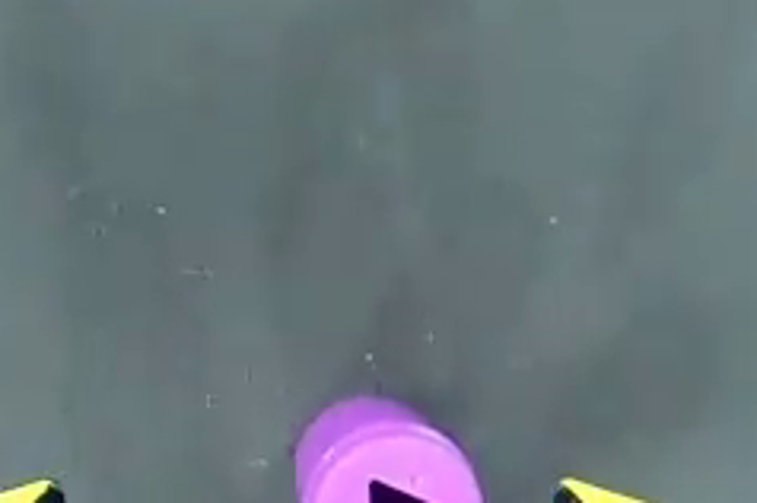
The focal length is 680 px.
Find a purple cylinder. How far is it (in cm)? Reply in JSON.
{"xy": [389, 488], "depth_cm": 11.1}
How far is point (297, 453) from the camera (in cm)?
15.4
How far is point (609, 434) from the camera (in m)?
0.158
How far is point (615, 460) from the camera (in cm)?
15.7
